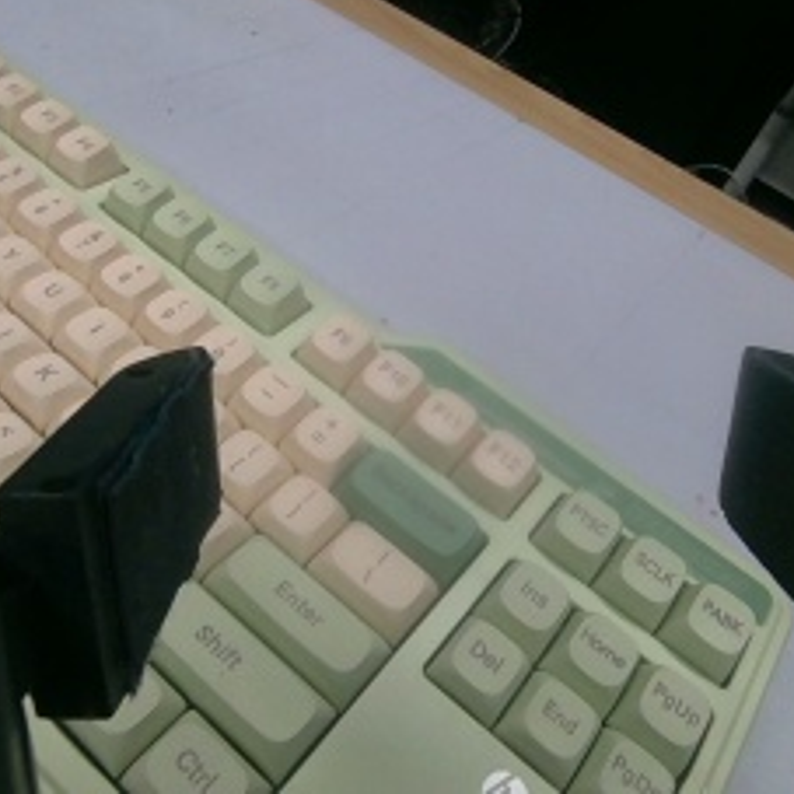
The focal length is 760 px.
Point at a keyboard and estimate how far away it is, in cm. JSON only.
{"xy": [459, 624], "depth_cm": 17.8}
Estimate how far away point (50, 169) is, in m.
0.25
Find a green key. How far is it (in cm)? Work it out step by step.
Location: (390, 498)
Opposite edges: (354, 468), (466, 558)
Span in pixels = sqrt((466 - 354)**2 + (558 - 468)**2) = 144 px
True span ~ 3.5 cm
Depth = focal length * true span / span in pixels = 760 * 3.5 / 144 = 18.5 cm
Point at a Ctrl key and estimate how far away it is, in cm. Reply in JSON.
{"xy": [194, 746], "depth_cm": 14.3}
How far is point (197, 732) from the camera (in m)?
0.14
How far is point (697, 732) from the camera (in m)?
0.16
